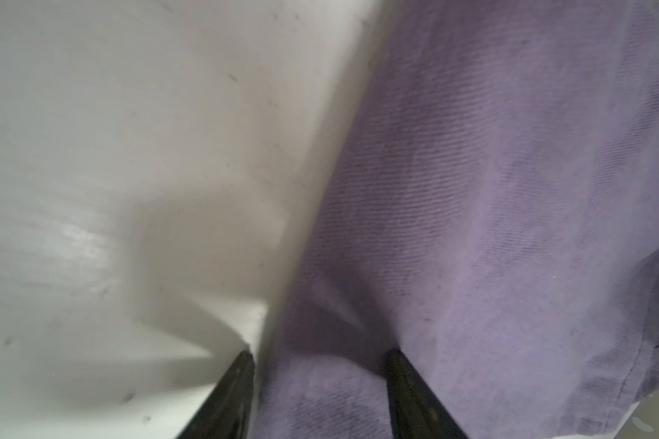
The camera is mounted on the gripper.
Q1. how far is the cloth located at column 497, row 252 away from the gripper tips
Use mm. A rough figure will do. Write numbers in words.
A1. Seventy-eight millimetres.

